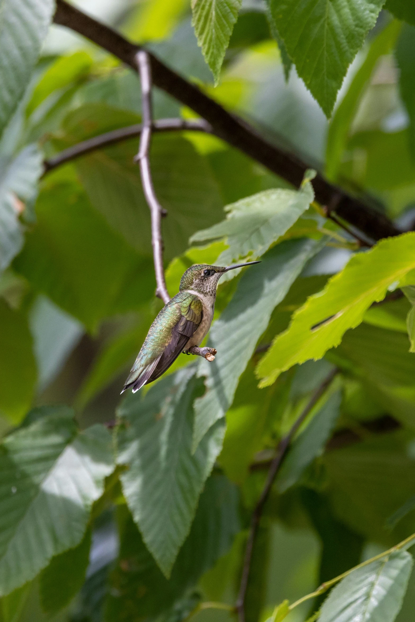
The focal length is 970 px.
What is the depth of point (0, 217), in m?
0.735
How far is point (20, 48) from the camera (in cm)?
57.6
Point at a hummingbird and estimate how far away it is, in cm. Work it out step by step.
Location: (178, 323)
Edges: (122, 392), (249, 261)
Apparent size = √((249 - 122)² + (392 - 261)²) = 182 px
Actual size ≈ 7.6 cm
Distance from the camera = focal length · actual size / apparent size = 970 · 7.6 / 182 = 40.5 cm
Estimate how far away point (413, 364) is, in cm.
61.0
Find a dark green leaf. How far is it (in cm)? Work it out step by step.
Location: (245, 327)
Edges: (193, 446), (290, 241)
Apparent size = √((290 - 193)² + (446 - 241)²) = 227 px
Actual size ≈ 12.0 cm
Distance from the camera = focal length · actual size / apparent size = 970 · 12.0 / 227 = 51.3 cm
